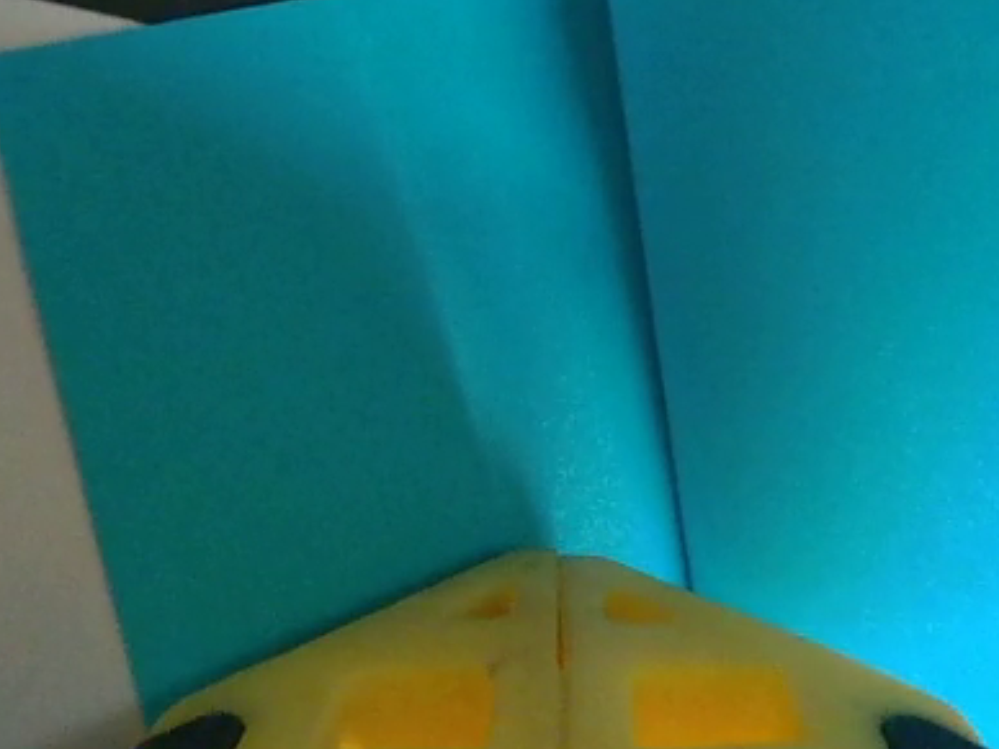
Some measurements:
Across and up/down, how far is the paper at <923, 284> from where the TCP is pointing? The offset is 3.0 cm to the right and 3.3 cm up.
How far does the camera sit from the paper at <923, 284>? Roughly 8.1 cm.
